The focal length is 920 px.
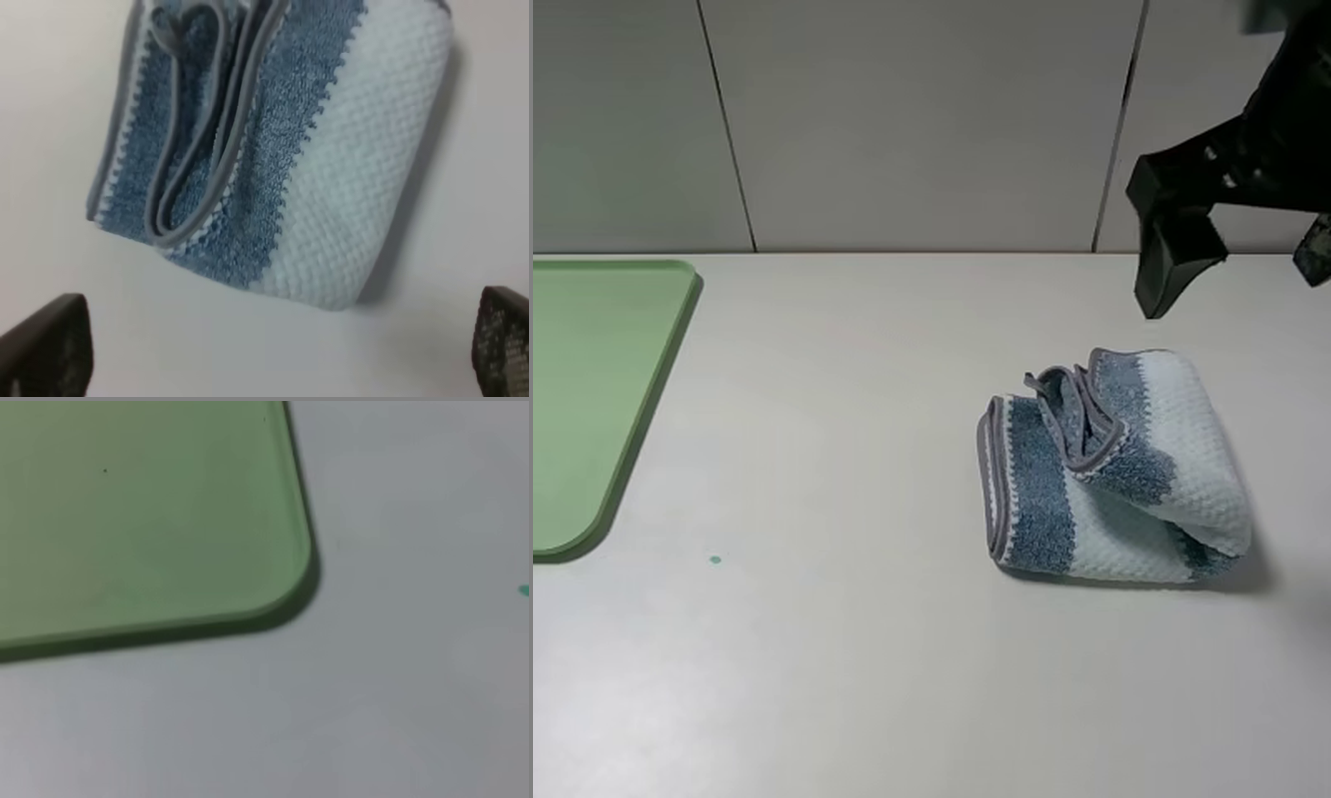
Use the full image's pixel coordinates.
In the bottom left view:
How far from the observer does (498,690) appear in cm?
37.8

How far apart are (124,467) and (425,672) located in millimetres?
162

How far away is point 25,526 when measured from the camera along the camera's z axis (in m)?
0.402

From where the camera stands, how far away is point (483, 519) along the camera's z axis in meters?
0.416

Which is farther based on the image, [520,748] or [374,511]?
[374,511]

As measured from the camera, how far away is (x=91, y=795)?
13.93 inches

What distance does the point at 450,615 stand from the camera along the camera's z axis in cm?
39.3

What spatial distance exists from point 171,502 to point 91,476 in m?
0.038

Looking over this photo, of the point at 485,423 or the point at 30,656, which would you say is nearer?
the point at 30,656

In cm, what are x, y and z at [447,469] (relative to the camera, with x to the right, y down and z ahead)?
(8.5, -6.1, 42.8)

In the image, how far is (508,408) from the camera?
446 millimetres

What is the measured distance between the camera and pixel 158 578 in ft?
1.288

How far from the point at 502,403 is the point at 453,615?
12.1 cm

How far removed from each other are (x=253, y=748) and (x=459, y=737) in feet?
0.266

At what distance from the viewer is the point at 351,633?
38.7cm

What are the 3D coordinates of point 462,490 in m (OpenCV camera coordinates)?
(0.091, -0.050, 0.423)
